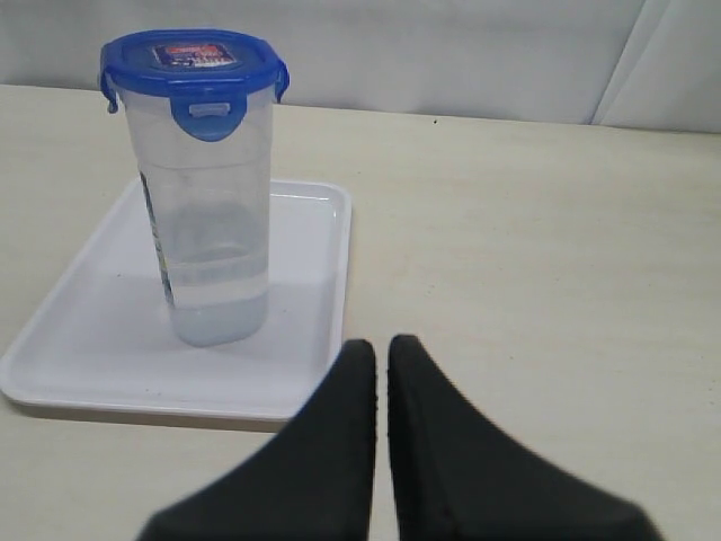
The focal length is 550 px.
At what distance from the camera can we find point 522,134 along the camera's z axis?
67.0 centimetres

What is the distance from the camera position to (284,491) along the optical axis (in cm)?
6.0

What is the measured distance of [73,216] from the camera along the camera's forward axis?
453 mm

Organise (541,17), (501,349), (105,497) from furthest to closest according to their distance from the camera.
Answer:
(541,17)
(501,349)
(105,497)

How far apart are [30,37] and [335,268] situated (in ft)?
1.671

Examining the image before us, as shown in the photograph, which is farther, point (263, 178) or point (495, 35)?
point (495, 35)

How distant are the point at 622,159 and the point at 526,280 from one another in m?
0.286

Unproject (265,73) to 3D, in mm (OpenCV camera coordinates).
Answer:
(-42, -78, 251)

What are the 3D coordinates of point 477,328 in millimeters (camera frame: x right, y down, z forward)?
(82, 56, 389)

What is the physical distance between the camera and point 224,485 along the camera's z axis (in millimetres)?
63

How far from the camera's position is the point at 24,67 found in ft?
2.230

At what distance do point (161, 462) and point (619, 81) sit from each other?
2.032ft

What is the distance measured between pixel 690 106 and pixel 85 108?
0.693m

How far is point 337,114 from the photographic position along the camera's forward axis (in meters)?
0.673

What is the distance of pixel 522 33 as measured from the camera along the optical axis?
2.030 feet

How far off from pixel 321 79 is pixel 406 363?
0.610 m

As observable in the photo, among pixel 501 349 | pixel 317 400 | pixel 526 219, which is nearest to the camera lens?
pixel 317 400

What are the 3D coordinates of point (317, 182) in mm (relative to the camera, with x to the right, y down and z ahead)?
(-41, -63, 533)

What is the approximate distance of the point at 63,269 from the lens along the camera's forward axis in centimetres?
40.0

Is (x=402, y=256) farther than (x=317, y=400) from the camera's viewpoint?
Yes

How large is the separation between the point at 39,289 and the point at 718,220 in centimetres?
59.0

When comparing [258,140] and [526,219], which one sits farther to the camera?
[526,219]

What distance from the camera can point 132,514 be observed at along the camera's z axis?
0.870 ft
